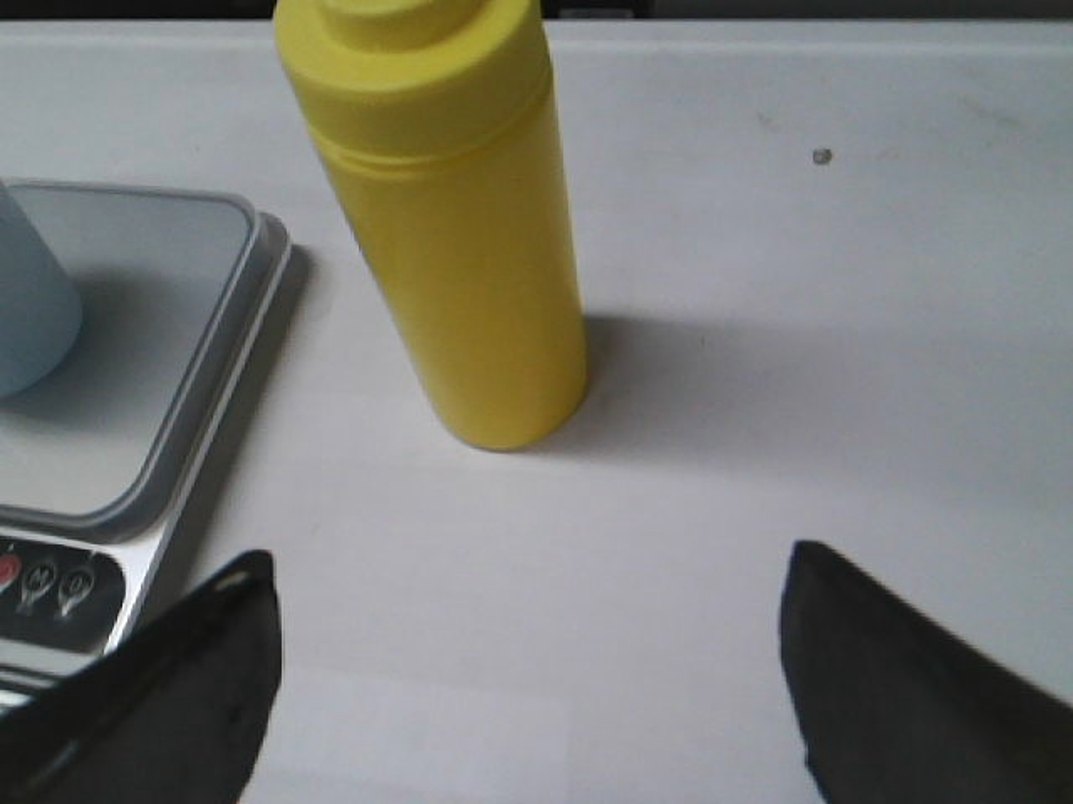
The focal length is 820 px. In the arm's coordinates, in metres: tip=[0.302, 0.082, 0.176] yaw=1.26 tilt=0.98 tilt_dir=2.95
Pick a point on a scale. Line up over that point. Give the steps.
Scale: pixel (176, 272)
Spot straight below the gripper: (649, 787)
Offset right in the image ≈ -0.160 m
Offset up in the image ≈ 0.183 m
Image right, in the arm's axes = (cos(yaw), sin(yaw)) = (cos(1.26), sin(1.26)) = (0.306, 0.952)
Image up, in the arm's axes = (-sin(yaw), cos(yaw)) = (-0.952, 0.306)
Move = offset right × image right + offset up × image up = -0.160 × (0.306, 0.952) + 0.183 × (-0.952, 0.306) = (-0.223, -0.096) m
New position = tip + move = (0.302, 0.082) + (-0.223, -0.096) = (0.079, -0.014) m
Length of the move = √((-0.223)² + (-0.096)²) = 0.243 m
Lined up to begin with (within 0.02 m)? 0.243 ≥ 0.02, so no
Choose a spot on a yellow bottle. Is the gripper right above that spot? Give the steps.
Yellow bottle: pixel (426, 96)
Spot straight below the gripper: (649, 787)
Offset right in the image ≈ -0.019 m
Offset up in the image ≈ 0.106 m
Image right, in the arm's axes = (cos(yaw), sin(yaw)) = (cos(1.26), sin(1.26)) = (0.306, 0.952)
Image up, in the arm's axes = (-sin(yaw), cos(yaw)) = (-0.952, 0.306)
Move = offset right × image right + offset up × image up = -0.019 × (0.306, 0.952) + 0.106 × (-0.952, 0.306) = (-0.107, 0.014) m
New position = tip + move = (0.302, 0.082) + (-0.107, 0.014) = (0.195, 0.096) m
Length of the move = √((-0.107)² + 0.014²) = 0.108 m
Lined up (within 0.02 m)? 0.108 ≥ 0.02, so no
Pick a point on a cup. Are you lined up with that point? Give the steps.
Cup: pixel (39, 297)
Spot straight below the gripper: (649, 787)
Offset right in the image ≈ -0.191 m
Offset up in the image ≈ 0.156 m
Image right, in the arm's axes = (cos(yaw), sin(yaw)) = (cos(1.26), sin(1.26)) = (0.306, 0.952)
Image up, in the arm's axes = (-sin(yaw), cos(yaw)) = (-0.952, 0.306)
Move = offset right × image right + offset up × image up = -0.191 × (0.306, 0.952) + 0.156 × (-0.952, 0.306) = (-0.207, -0.134) m
New position = tip + move = (0.302, 0.082) + (-0.207, -0.134) = (0.095, -0.052) m
Length of the move = √((-0.207)² + (-0.134)²) = 0.247 m
Lined up (within 0.02 m)? 0.247 ≥ 0.02, so no
